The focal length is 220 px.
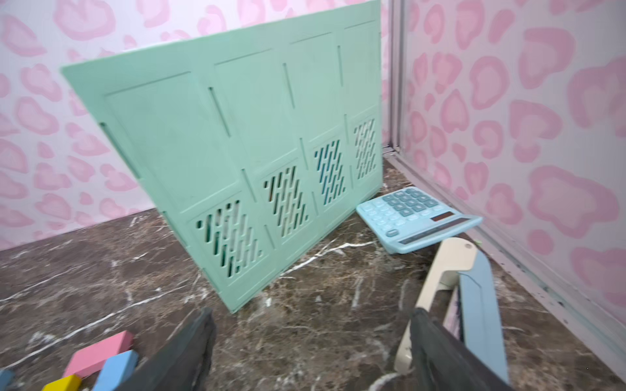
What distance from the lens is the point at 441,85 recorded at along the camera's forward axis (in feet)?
1.391

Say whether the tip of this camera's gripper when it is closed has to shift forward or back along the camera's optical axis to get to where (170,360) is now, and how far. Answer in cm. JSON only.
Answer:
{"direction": "back", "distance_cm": 2.8}

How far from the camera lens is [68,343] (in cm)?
30.6

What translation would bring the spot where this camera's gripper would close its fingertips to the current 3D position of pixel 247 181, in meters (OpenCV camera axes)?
(-0.069, -0.066, 0.144)

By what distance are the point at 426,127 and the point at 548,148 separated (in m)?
0.236

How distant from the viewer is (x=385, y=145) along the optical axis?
2.017 ft

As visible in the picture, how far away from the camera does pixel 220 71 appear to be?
0.192 metres

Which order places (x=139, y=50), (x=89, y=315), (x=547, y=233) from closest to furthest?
(x=139, y=50)
(x=547, y=233)
(x=89, y=315)

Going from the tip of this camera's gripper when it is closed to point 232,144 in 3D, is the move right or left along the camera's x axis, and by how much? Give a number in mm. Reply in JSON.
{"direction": "left", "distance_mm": 77}

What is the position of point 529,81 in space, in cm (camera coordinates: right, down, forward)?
(28.3, -13.8, 28.3)

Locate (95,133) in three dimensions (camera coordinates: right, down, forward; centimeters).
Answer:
(-49.3, -13.4, 50.1)

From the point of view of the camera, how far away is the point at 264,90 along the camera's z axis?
22.1 centimetres

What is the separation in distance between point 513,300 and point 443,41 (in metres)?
0.396

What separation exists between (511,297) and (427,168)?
1.109ft

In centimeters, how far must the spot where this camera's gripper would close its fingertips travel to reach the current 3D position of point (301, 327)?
19.1

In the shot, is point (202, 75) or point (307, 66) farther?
point (307, 66)

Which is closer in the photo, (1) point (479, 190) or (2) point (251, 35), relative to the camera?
(2) point (251, 35)

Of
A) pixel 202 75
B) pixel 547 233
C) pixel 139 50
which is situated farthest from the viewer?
pixel 547 233

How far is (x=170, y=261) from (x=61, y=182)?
41.2cm

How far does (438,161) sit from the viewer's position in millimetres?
483

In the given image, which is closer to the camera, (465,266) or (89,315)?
(465,266)

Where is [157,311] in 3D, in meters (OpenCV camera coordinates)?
(-0.222, 0.156, 0.317)

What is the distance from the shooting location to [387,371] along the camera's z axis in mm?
212

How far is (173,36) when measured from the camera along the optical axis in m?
0.438

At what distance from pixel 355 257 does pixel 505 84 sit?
313 mm

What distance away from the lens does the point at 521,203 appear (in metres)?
0.328

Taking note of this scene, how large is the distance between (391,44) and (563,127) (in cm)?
35.6
